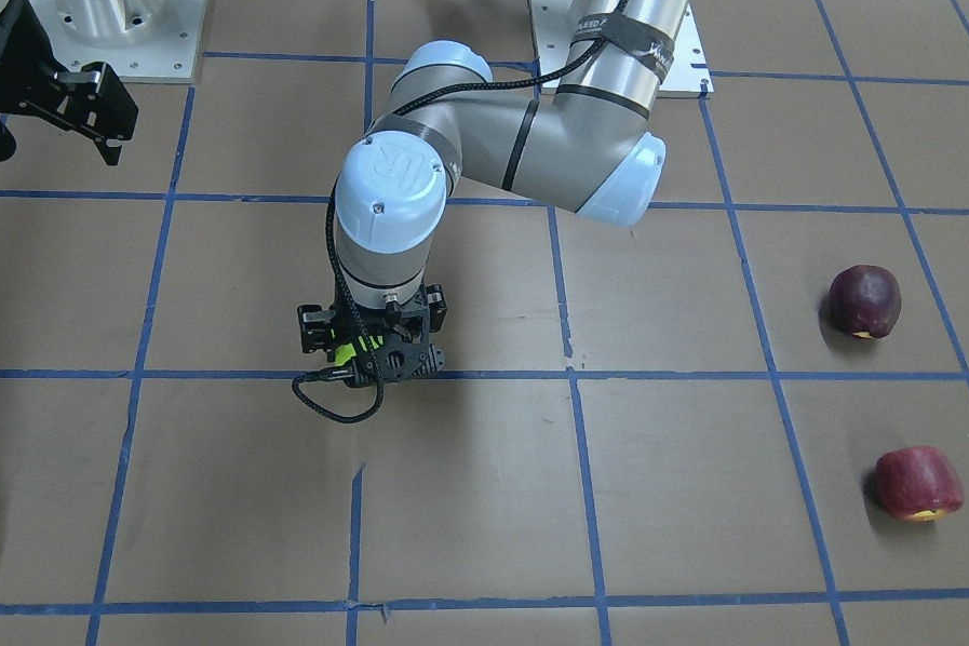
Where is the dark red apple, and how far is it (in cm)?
(867, 304), 85.9 cm
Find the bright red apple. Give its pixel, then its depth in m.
(914, 484), 0.755 m
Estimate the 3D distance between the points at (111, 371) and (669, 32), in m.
0.667
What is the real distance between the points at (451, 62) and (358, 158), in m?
0.132
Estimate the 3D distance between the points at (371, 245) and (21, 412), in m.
0.517
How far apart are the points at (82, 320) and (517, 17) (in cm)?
74.9
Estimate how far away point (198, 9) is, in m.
1.113
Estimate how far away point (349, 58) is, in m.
1.090
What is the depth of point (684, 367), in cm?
87.4
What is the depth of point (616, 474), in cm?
81.0
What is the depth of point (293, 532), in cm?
76.6
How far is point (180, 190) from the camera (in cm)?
96.3
